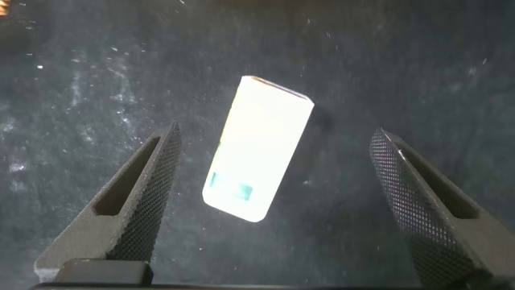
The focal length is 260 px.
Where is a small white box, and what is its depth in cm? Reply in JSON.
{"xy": [270, 109], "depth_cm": 14.1}
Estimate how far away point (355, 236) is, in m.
0.195
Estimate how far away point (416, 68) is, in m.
0.163
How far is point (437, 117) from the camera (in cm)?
16.9
